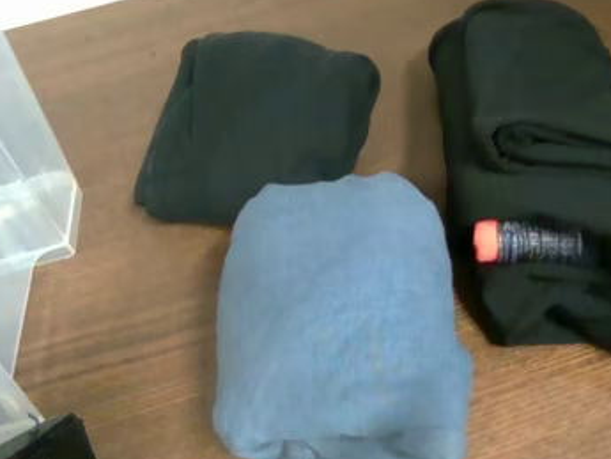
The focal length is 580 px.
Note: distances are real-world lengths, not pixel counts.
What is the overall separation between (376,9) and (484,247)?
30.4 cm

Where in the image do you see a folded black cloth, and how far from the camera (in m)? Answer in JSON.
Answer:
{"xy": [252, 121], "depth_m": 0.303}

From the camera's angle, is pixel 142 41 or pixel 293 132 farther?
pixel 142 41

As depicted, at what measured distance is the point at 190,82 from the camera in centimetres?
32.4

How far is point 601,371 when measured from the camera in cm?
22.7

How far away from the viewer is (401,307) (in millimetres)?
192

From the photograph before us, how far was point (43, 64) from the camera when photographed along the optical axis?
0.504 metres

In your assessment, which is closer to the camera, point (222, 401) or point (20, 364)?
point (222, 401)

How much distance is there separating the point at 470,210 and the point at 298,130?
0.326 feet

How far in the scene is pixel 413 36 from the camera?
17.21 inches

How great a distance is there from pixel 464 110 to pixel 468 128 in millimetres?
17

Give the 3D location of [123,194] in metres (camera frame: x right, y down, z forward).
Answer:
(-0.110, -0.022, 0.365)

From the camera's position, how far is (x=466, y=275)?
0.897ft

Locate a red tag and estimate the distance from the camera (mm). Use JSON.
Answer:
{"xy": [487, 241], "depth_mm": 238}

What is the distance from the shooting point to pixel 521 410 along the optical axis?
0.732 ft

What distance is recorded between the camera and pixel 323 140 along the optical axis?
297 millimetres

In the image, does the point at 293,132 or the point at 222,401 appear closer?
the point at 222,401

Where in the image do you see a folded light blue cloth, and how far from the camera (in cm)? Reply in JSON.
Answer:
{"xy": [332, 326], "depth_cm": 19.3}

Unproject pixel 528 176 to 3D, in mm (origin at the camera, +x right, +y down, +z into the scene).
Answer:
(99, -24, 247)

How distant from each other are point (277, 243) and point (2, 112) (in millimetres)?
134
